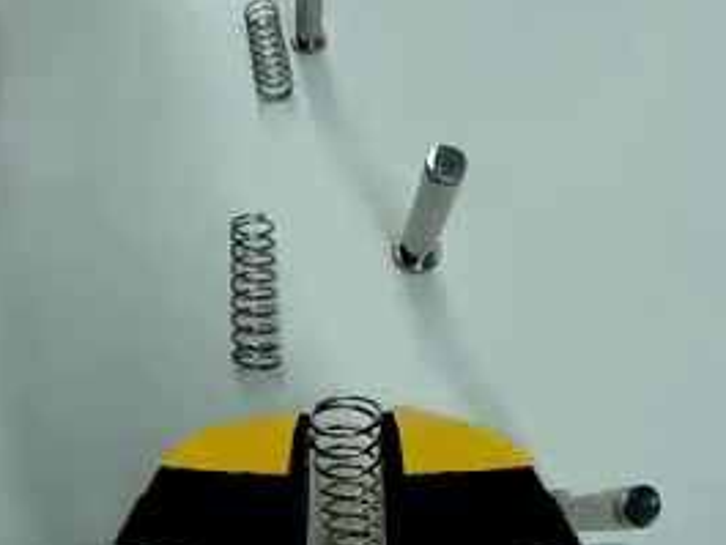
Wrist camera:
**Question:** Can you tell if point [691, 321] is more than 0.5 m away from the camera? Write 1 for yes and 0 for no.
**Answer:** 0

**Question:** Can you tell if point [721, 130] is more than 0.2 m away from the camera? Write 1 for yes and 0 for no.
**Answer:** 1

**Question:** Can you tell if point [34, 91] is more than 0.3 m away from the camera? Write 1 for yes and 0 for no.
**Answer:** 0

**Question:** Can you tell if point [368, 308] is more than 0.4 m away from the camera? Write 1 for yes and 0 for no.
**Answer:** 0

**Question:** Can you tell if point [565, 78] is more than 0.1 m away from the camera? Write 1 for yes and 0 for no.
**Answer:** 1

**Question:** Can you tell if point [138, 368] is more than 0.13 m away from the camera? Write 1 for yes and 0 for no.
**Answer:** 1

